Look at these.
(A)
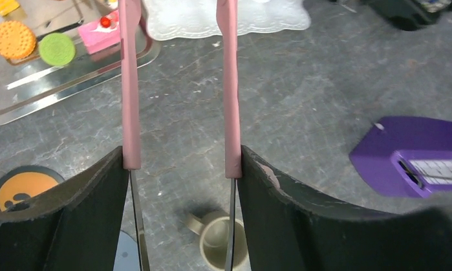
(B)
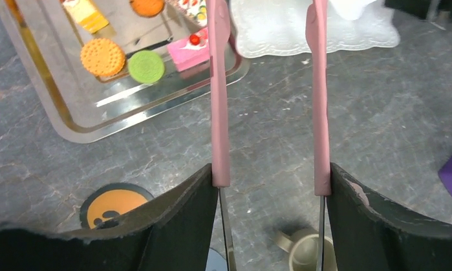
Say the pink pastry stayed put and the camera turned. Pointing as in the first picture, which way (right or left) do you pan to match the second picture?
Left

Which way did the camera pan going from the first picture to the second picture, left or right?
Left

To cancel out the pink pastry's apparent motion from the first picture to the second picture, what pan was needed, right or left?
Right

